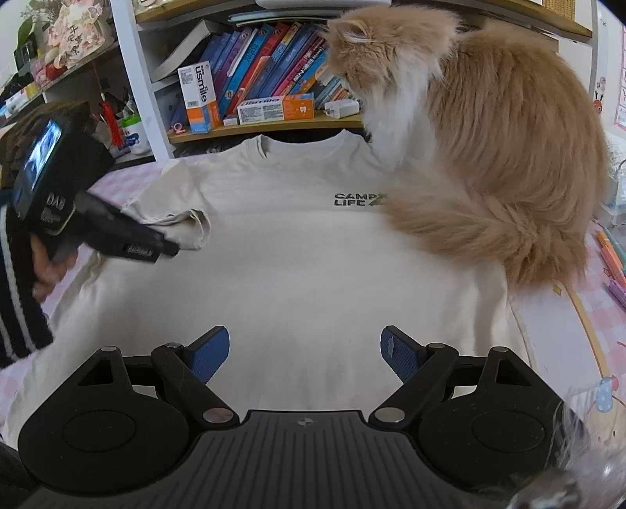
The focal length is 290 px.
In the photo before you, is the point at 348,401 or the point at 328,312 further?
the point at 328,312

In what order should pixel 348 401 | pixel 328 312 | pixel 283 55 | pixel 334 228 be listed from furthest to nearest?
pixel 283 55 > pixel 334 228 > pixel 328 312 > pixel 348 401

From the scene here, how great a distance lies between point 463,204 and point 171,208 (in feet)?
1.193

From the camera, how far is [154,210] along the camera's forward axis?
37.1 cm

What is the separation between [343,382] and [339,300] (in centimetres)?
7.1

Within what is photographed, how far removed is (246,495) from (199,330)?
0.218 meters

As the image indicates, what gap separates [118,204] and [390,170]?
42.5 cm

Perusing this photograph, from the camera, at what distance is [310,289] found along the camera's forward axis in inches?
9.91

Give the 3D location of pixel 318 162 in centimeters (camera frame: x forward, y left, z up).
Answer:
(39.9, -1.6, 14.4)

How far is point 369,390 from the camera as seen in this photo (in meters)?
0.186

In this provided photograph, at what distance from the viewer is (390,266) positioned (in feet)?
0.845

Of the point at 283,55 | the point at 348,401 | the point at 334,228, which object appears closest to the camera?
the point at 348,401

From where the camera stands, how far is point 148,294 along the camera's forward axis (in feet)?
0.884

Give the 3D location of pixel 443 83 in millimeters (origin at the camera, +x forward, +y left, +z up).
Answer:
(221, -131, 173)

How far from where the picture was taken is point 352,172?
37.2 centimetres

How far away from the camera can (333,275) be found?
259mm

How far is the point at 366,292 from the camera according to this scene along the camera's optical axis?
0.794ft

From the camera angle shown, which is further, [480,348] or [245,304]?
[245,304]

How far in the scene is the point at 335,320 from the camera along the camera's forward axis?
22.7 centimetres

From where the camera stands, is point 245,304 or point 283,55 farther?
point 283,55

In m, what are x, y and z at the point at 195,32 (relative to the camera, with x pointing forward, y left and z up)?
(0.382, 0.202, 0.421)

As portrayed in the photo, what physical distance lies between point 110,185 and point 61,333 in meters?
0.343

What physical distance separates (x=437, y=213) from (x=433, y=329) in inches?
5.32
